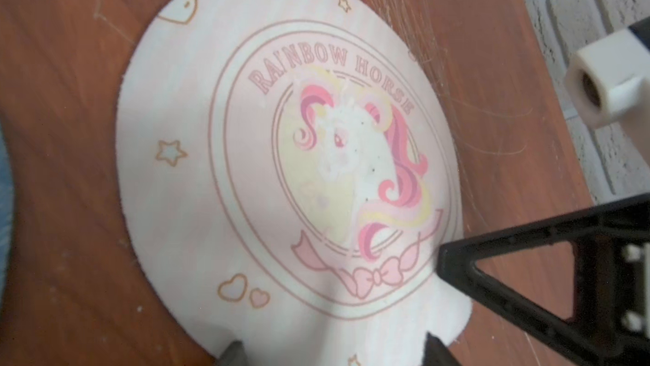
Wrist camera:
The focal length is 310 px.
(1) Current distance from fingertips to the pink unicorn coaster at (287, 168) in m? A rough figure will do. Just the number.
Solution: 0.06
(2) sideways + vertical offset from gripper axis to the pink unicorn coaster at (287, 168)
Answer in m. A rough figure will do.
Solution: left: 0.02 and up: 0.03
